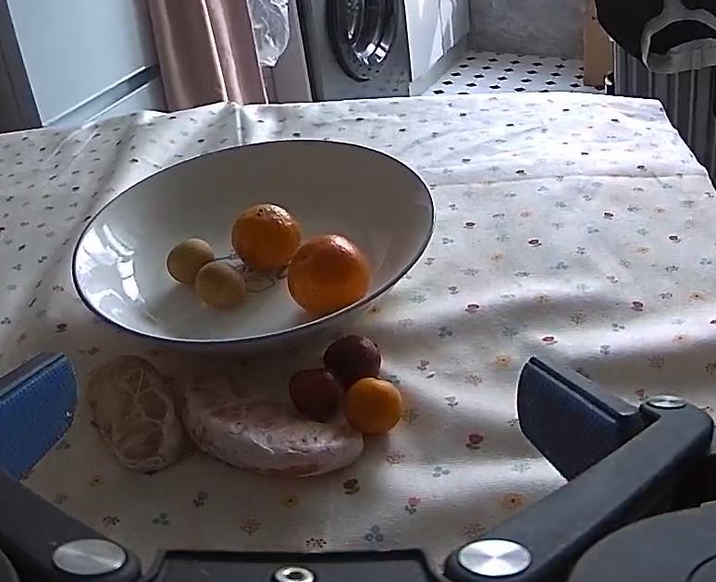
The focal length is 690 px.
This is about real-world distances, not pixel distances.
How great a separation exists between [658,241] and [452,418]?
0.599 ft

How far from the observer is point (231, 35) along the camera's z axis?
138.4cm

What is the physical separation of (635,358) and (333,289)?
0.152 metres

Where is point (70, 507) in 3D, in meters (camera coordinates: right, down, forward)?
(-0.123, 0.099, 0.275)

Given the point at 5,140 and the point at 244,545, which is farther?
the point at 5,140

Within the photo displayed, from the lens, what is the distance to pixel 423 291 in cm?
37.9

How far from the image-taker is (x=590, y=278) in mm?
367

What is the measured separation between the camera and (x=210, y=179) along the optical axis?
1.482ft

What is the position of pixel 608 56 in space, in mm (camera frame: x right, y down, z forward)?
(927, -818, 2290)

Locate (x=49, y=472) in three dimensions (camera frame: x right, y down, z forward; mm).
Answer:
(-141, 89, 293)

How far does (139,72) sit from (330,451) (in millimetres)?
1182

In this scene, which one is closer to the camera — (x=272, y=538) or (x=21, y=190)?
(x=272, y=538)

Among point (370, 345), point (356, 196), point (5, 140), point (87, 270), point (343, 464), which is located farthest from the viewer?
point (5, 140)

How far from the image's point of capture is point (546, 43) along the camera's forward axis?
105.58 inches

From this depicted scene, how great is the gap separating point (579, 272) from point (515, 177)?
118 mm

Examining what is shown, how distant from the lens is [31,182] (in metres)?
0.547

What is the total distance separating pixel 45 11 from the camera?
3.354ft

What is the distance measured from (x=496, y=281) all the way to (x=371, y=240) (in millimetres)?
77

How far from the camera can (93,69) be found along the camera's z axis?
3.798 ft

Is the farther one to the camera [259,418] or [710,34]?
[710,34]

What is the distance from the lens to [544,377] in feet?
0.410

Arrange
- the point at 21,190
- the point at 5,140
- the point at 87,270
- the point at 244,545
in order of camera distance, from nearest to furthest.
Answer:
the point at 244,545 < the point at 87,270 < the point at 21,190 < the point at 5,140

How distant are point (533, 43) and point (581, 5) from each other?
0.961 ft
